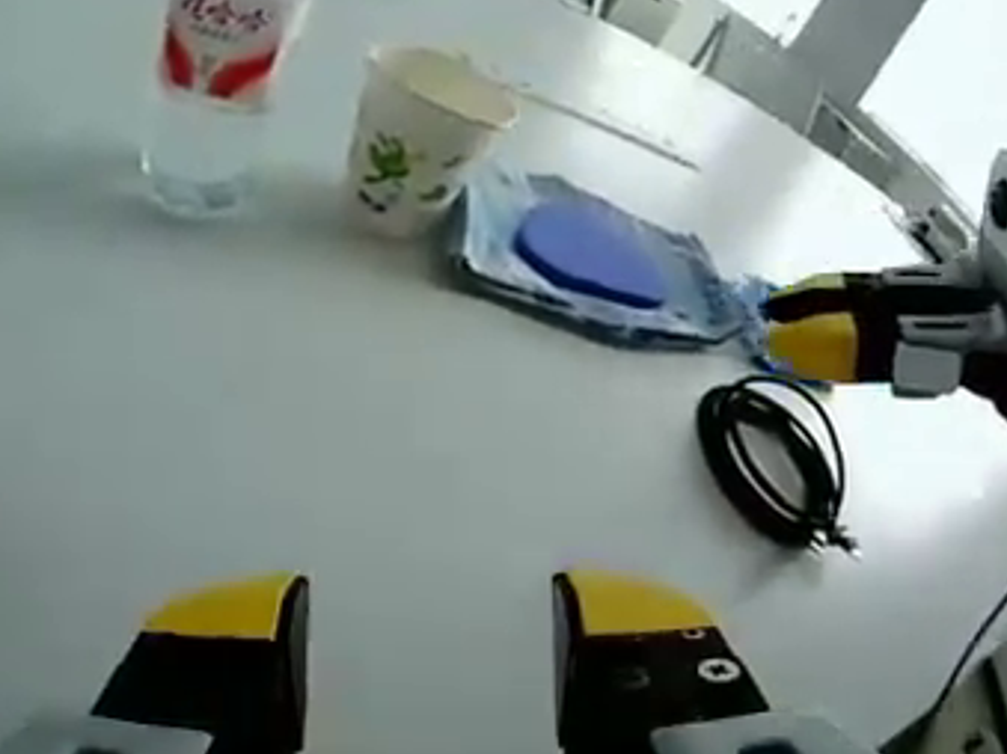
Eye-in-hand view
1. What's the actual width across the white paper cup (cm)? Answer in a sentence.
It's about 5.8 cm across.
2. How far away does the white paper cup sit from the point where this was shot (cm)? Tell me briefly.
Roughly 25.9 cm from the viewpoint.
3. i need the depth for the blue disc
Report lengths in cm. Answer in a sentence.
Its depth is about 36.2 cm.
